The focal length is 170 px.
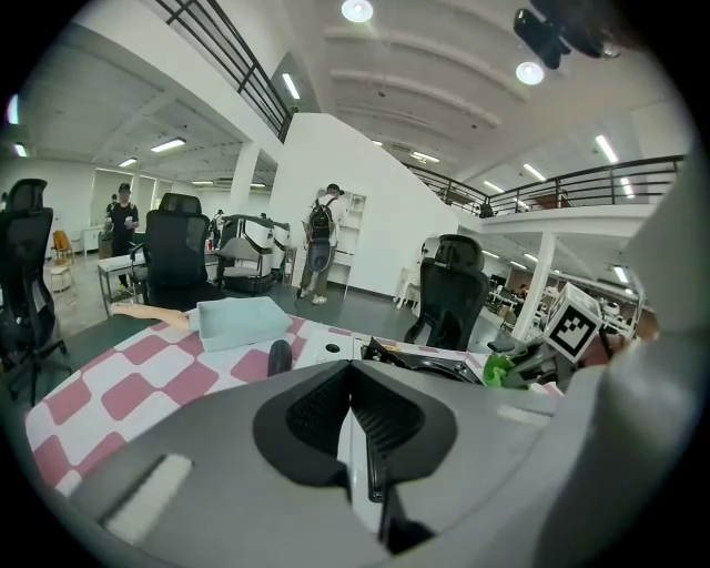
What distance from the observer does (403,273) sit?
124.96 inches

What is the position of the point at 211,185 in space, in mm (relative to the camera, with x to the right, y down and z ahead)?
(-4446, -3060, 3997)

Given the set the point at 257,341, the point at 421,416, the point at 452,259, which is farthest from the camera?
the point at 452,259

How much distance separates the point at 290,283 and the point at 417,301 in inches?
93.95

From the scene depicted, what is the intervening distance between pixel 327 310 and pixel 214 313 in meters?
1.981

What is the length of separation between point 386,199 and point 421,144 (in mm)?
4541

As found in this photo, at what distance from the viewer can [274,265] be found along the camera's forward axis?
271.9 cm

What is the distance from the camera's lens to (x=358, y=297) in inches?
119.67

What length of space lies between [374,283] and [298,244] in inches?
65.17

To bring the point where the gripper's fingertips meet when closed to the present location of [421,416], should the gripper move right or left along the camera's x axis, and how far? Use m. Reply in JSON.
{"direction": "right", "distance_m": 0.020}

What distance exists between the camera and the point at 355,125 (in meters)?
4.887

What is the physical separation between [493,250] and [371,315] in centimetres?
562.6

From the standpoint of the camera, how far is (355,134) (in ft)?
8.762

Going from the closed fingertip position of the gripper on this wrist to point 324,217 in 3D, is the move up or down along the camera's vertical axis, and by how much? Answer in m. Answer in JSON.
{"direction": "up", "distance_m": 0.861}

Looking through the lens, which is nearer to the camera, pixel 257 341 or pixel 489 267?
pixel 257 341

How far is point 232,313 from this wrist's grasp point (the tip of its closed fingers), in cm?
40.8

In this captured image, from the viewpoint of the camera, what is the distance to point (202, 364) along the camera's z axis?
0.699 feet

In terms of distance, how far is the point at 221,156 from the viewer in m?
2.801

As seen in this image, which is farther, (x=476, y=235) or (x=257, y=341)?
(x=476, y=235)

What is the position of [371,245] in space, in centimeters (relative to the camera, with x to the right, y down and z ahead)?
(39.7, -66.7, 309.5)

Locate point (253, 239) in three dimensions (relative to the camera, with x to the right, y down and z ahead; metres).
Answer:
(-1.274, -0.554, 1.997)

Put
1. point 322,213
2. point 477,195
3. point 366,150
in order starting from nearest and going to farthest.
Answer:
point 322,213 < point 366,150 < point 477,195

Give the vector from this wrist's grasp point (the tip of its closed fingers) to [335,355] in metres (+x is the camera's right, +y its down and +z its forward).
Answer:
(-0.029, 0.055, 0.120)

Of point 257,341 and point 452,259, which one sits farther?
point 452,259

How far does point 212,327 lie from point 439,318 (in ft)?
3.231

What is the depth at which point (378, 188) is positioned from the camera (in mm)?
2877

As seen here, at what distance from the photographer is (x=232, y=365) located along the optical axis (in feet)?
0.783
